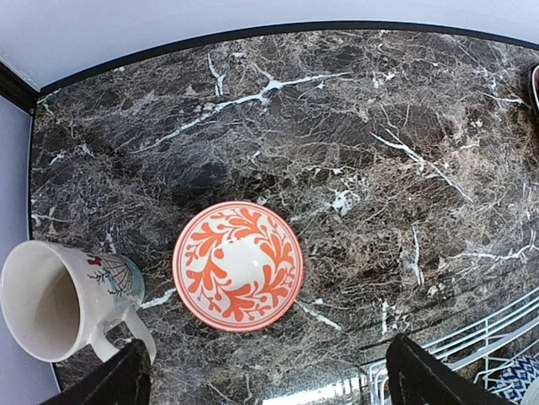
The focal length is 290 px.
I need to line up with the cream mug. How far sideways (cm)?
20.1 centimeters to the left, approximately.

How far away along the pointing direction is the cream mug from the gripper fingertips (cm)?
Close to 11.2 centimeters.

